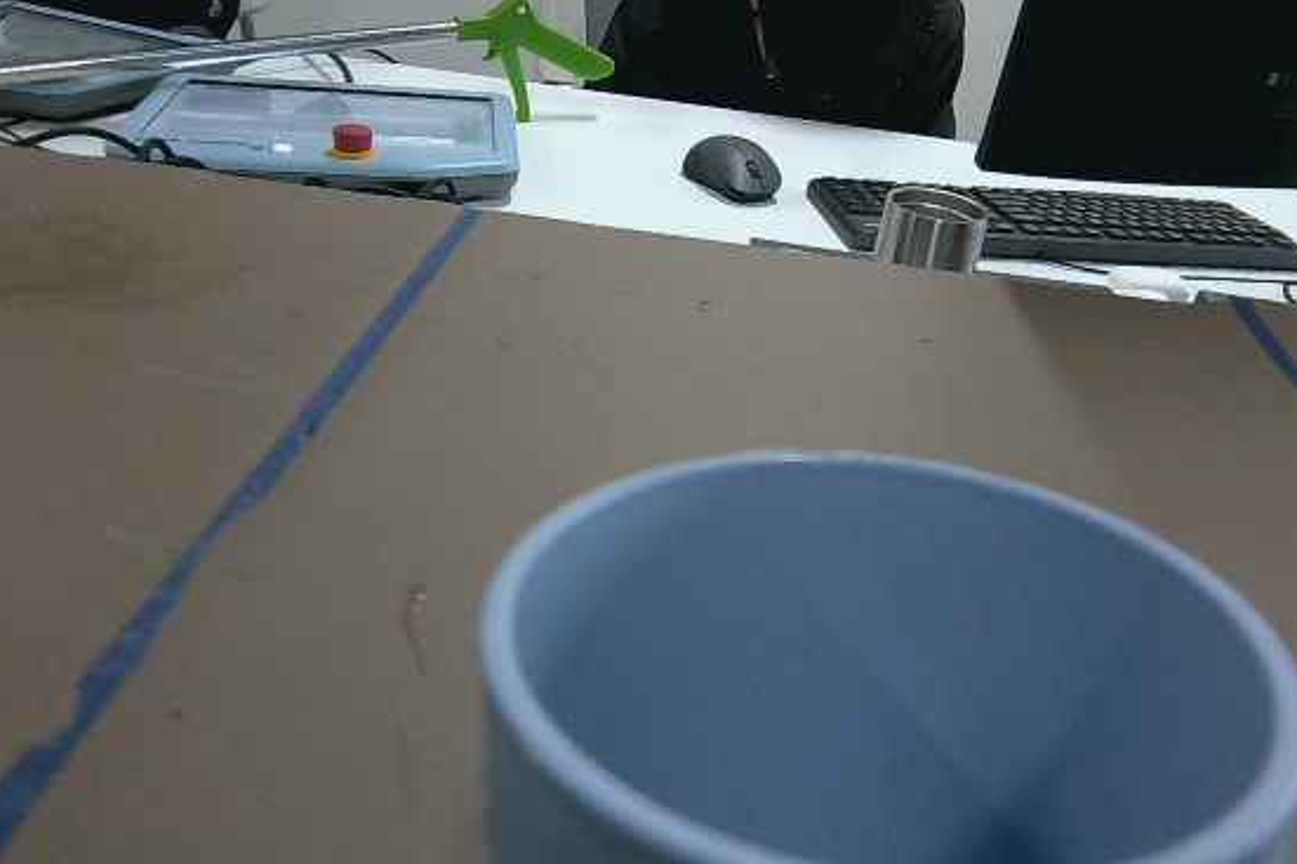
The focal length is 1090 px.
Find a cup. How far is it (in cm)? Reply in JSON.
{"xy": [933, 594], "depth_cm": 18.4}
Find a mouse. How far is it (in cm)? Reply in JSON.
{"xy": [730, 168], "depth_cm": 95.6}
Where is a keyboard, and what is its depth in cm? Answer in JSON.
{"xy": [1053, 227], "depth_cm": 93.6}
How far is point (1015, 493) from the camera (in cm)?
18.1
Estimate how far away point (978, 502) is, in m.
0.182
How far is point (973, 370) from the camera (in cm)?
46.8
